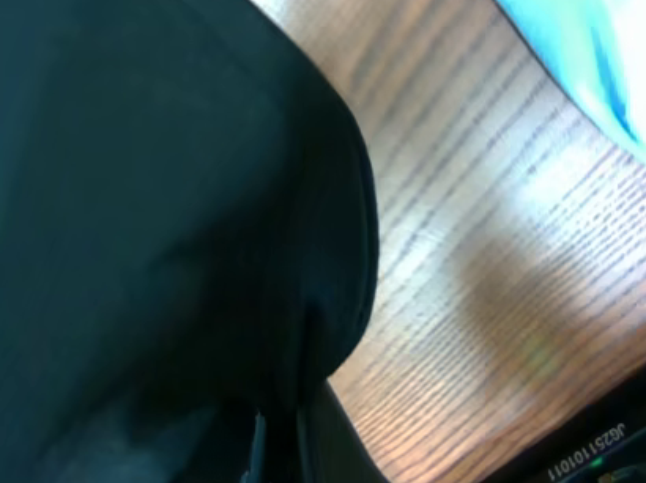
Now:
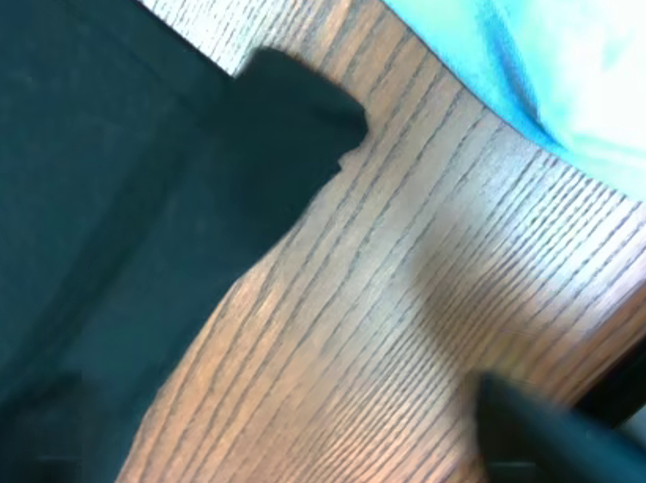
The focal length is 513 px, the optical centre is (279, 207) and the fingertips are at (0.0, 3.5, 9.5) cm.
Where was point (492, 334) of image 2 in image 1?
[536, 323]
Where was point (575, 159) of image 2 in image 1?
out of view
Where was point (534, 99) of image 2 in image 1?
[624, 97]
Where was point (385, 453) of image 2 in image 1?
[413, 426]
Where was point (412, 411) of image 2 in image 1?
[445, 389]
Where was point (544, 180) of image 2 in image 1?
[614, 177]
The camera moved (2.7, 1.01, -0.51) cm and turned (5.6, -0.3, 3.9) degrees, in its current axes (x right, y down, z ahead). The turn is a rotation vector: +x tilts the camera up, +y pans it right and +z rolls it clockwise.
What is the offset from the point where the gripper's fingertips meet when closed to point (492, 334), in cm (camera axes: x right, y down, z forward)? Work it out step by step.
In image 1: (536, 323)
Lens distortion: small
Corrected for the turn = (536, 323) rotated by (-5.6, 0.3, -3.9) degrees = (555, 359)
Shift in x = 555 − 492 = 63 px
Pixels from centre = 555 − 279 = 276 px
Depth = (focal length × move right − pixels from centre × move ahead) / shift = (513 × 2.7 − 276 × (-0.51)) / 63 = (1385.1 − (-140.76)) / 63 = 1525.86 / 63 = 24.2 cm
Right of the camera = (x − centre x) × depth / focal length = (492 − 279) × 24.2 / 513 = 10.0 cm
Down from the camera = (y − centre y) × depth / focal length = (334 − 207) × 24.2 / 513 = 6.0 cm
Offset = (right, down, depth) − fingertips = (10.0, 6.0, 24.2) − (0.0, 3.5, 9.5) = (10.0, 2.5, 14.7) cm
Between the fingers? no
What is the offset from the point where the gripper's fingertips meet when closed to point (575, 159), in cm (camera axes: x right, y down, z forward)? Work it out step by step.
In image 1: out of view, so can't triangulate
Depth ≈ 20.2 cm
Right of the camera = (x − centre x) × depth / focal length = (575 − 279) × 20.2 / 513 = 11.7 cm
Down from the camera = (y − centre y) × depth / focal length = (159 − 207) × 20.2 / 513 = -1.9 cm
Offset = (right, down, depth) − fingertips = (11.7, -1.9, 20.2) − (0.0, 3.5, 9.5) = (11.7, -5.4, 10.7) cm
Between the fingers? no
